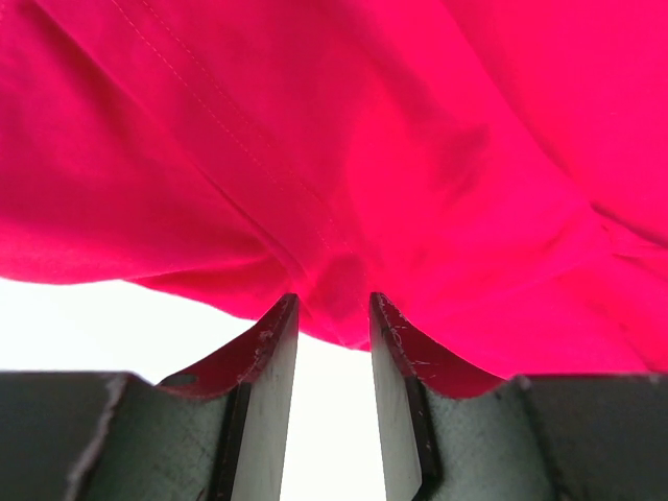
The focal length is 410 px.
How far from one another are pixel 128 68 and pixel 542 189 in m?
0.148

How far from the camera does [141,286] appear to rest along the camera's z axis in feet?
0.526

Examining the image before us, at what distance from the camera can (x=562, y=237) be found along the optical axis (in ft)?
0.536

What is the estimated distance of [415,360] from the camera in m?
0.086

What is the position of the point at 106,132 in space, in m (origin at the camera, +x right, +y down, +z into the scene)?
(-0.076, -0.040, 0.133)

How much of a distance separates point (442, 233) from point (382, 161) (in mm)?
37

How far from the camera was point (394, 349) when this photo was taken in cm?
9.4

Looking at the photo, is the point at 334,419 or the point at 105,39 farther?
the point at 334,419

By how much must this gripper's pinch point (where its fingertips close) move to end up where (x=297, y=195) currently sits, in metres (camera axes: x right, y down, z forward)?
(-0.013, -0.039, 0.001)

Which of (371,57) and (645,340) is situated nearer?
(371,57)

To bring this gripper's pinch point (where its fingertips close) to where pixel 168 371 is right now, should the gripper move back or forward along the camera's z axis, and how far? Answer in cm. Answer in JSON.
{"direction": "forward", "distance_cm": 3.1}

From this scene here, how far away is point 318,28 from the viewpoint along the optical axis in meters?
0.125

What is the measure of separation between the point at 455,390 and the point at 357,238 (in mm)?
100

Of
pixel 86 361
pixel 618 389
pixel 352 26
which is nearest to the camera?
pixel 618 389

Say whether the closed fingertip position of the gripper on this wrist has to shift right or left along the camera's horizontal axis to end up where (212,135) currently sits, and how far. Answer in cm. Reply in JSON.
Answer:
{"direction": "left", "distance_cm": 4.0}

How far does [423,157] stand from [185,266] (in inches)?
3.73

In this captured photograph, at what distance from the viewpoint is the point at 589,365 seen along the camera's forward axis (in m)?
0.194

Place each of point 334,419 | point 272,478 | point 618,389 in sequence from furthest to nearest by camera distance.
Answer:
1. point 334,419
2. point 272,478
3. point 618,389

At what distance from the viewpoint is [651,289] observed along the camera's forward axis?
178 mm

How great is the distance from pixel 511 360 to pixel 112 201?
17.9 centimetres

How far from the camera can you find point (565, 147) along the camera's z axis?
0.487ft

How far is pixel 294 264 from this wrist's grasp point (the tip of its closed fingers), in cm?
2.1

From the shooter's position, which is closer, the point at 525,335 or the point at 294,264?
the point at 294,264

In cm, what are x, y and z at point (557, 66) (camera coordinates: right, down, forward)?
(7.5, -6.4, 13.7)

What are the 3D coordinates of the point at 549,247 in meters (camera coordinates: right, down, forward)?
(0.086, -0.002, 0.165)

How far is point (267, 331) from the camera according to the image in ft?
0.346
